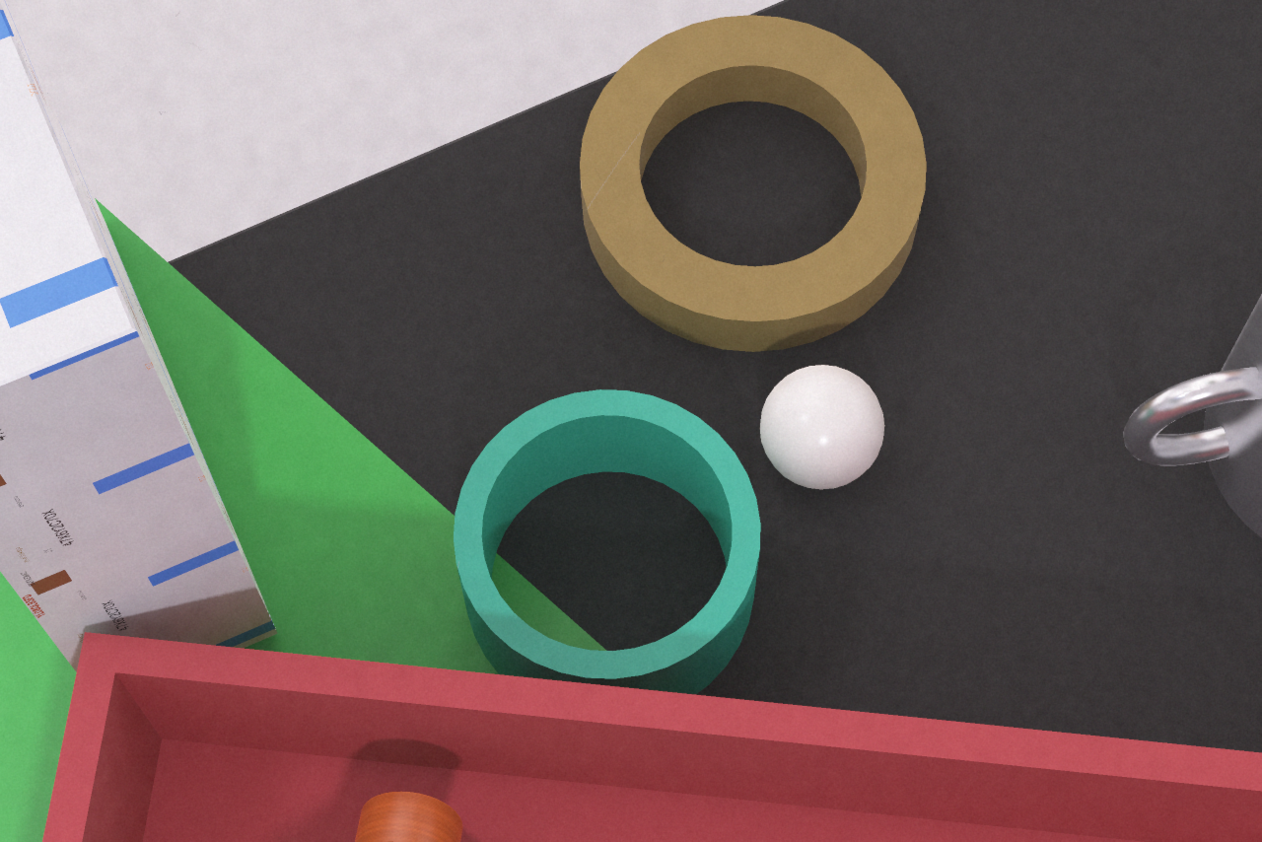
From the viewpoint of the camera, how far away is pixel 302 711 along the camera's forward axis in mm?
715

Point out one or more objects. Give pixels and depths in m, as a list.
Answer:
- mug (1223,425): 0.779 m

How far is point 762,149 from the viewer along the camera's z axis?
0.85m

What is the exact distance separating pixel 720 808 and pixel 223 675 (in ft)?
0.53

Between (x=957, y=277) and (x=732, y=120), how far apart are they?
97 mm

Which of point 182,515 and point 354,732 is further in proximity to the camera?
point 354,732

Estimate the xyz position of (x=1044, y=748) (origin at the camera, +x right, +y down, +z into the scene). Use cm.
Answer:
(11.6, 9.2, 68.7)

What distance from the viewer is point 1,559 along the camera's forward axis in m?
0.64

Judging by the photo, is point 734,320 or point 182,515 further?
point 734,320

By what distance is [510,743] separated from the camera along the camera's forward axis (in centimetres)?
72.4

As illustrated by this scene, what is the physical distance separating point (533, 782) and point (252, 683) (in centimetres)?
10.6

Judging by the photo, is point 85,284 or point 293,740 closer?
point 85,284

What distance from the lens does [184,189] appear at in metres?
1.56

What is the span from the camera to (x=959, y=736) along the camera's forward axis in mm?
689

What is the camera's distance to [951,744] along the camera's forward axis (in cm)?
68.8

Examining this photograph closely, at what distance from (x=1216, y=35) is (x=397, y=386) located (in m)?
0.31

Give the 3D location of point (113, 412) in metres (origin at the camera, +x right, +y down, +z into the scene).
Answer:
(-0.126, -0.002, 0.597)

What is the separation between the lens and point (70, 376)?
57.1 cm
